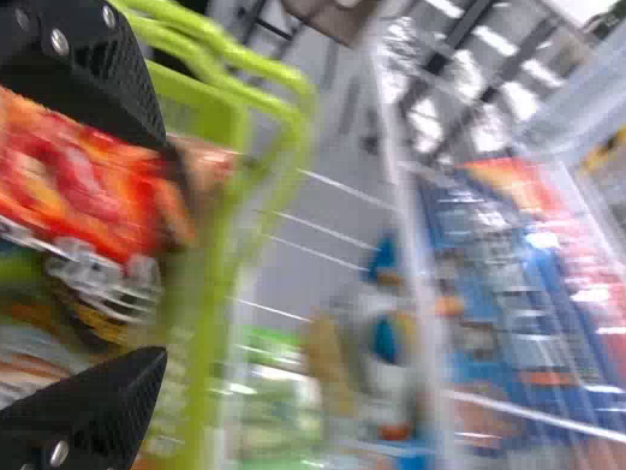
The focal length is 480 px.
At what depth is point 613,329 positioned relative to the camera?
0.359m

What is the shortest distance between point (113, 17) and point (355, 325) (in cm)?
37.2

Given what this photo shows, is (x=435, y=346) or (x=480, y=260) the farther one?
(x=480, y=260)

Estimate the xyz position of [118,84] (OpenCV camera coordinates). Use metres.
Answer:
(-0.052, -0.041, 0.132)

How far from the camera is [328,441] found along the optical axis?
0.440 metres

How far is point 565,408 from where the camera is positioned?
12.64 inches

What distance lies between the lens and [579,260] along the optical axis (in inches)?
15.60

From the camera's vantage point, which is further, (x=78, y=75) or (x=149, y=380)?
(x=149, y=380)

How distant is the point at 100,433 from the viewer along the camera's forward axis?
0.134 m

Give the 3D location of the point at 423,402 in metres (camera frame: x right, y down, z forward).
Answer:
(0.091, 0.137, 0.379)

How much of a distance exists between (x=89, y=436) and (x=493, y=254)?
1.137 feet

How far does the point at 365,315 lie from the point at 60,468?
1.153ft

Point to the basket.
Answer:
[213,320]

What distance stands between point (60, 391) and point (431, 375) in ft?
0.450

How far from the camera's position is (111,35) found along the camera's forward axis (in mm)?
124

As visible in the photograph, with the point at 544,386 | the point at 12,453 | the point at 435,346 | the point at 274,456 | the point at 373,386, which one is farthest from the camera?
the point at 274,456

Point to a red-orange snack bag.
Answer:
(57,182)

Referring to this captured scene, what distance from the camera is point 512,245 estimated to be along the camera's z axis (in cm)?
39.7

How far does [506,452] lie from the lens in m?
0.327
